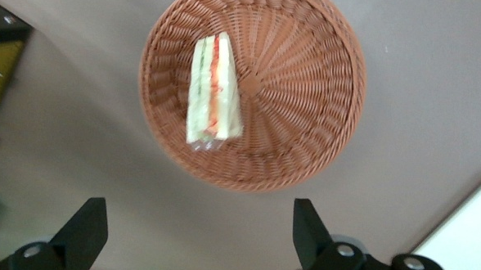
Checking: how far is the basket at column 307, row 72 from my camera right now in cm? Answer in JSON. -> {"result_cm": 43.5}
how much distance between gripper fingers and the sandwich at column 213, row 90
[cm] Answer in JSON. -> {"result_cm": 22.4}
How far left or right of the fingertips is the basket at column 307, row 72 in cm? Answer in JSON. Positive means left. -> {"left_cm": -12.5}
